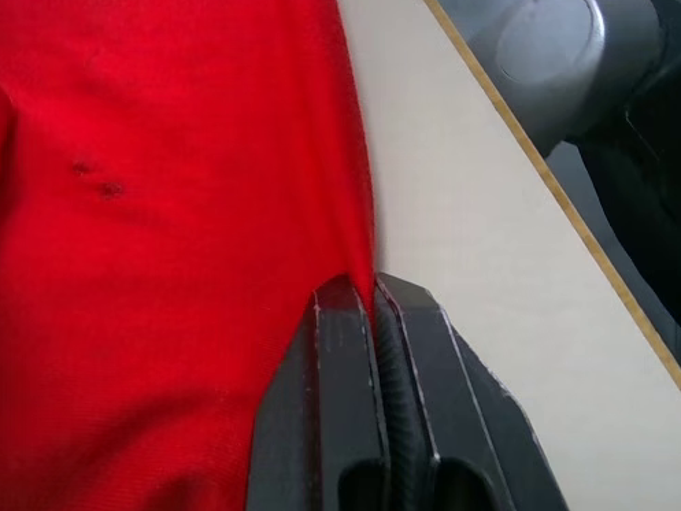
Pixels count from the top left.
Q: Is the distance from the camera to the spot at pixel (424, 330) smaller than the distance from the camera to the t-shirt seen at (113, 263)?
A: Yes
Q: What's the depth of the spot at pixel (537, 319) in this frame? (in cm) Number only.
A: 10.6
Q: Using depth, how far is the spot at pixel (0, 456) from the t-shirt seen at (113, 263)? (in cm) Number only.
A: 3.7
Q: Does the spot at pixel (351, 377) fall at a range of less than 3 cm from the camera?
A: No
